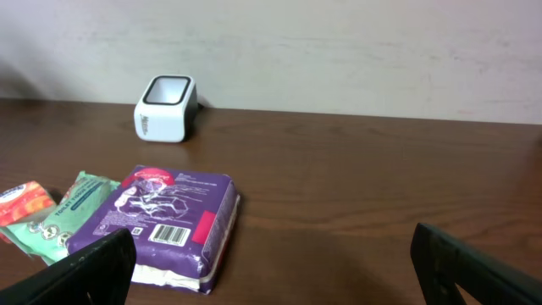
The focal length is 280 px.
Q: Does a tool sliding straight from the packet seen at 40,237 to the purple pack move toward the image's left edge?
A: no
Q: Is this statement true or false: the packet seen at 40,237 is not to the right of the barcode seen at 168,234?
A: true
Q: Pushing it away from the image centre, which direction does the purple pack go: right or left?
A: left
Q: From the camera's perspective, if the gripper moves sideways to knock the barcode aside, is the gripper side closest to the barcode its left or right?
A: left
